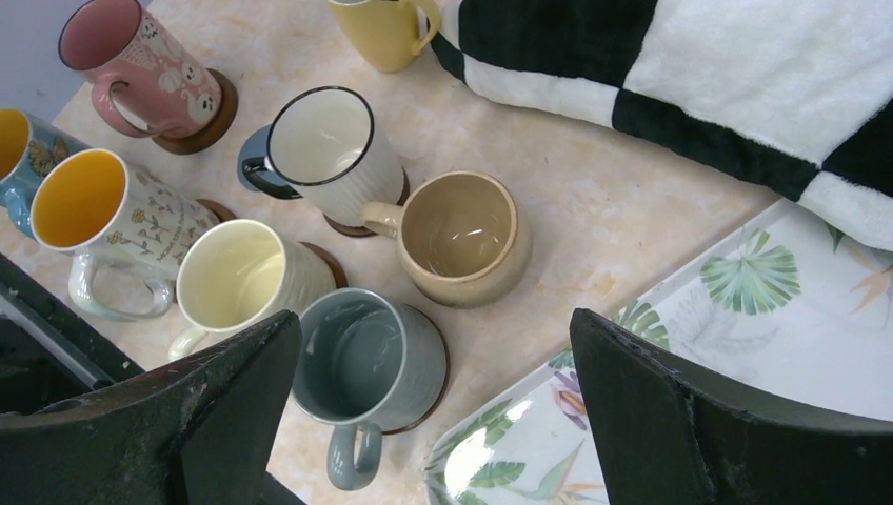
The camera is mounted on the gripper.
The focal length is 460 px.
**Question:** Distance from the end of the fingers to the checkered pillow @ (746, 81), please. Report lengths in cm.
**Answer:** 27.9 centimetres

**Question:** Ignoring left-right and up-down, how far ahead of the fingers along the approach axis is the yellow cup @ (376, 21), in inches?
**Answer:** 13.7 inches

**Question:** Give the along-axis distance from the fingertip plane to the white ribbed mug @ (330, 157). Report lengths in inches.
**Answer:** 9.8 inches

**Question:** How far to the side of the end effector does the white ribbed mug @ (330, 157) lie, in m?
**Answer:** 0.100 metres left

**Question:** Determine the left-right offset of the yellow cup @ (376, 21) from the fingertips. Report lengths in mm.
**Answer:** 59 millimetres left

